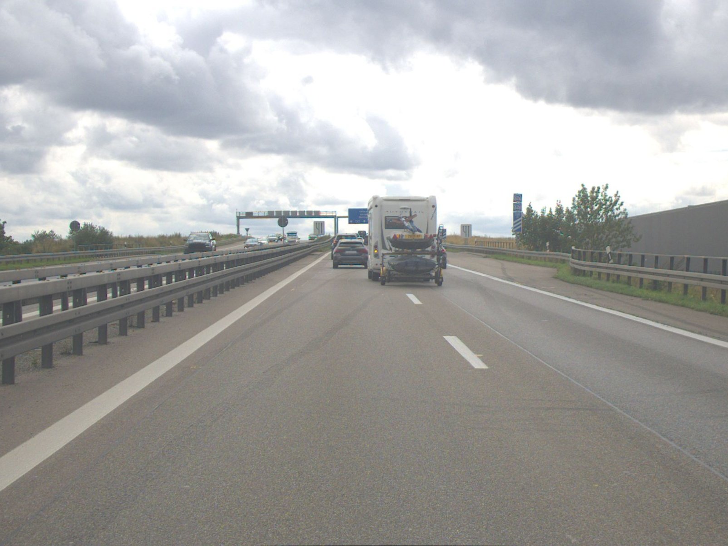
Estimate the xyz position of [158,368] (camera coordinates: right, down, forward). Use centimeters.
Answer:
(-233, 107, 1771)

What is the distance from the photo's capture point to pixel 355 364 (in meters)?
18.5

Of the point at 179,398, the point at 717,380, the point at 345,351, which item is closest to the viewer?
the point at 179,398

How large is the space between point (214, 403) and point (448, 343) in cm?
846

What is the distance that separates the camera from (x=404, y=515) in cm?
858

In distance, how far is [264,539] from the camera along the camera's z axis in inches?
310

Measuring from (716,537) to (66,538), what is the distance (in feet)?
10.9

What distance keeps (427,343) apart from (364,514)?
1364cm

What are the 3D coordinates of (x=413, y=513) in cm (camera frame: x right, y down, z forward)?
(28, 133, 869)

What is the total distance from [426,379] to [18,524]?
8.76m

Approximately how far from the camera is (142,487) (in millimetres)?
9465

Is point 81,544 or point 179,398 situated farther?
point 179,398

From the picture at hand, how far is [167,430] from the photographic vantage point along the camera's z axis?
12.3 metres

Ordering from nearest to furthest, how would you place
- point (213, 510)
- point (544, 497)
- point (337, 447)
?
point (213, 510) < point (544, 497) < point (337, 447)

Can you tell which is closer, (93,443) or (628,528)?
(628,528)

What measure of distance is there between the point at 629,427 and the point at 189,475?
4.28 m

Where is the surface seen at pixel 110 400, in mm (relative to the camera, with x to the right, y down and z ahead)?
(-2357, 1176, 14532)

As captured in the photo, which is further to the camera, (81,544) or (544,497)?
(544,497)

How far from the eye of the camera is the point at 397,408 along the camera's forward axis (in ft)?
45.4

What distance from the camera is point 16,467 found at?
10.4 metres

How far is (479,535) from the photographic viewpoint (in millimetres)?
7996

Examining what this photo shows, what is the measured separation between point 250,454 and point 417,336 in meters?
12.7

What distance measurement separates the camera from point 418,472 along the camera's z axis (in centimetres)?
1017
